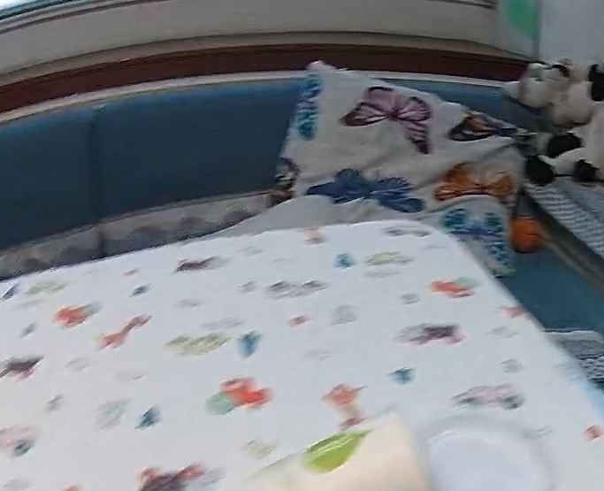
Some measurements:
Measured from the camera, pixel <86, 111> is 1.2 m away.
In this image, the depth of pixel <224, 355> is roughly 0.4 m.
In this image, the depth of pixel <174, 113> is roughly 1.3 m.
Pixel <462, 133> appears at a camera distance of 1.3 m.
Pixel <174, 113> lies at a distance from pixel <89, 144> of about 0.2 m.
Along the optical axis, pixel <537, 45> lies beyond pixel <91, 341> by 1.2 m.
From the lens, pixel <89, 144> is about 1.2 m away.
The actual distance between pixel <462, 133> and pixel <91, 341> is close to 1.1 m.
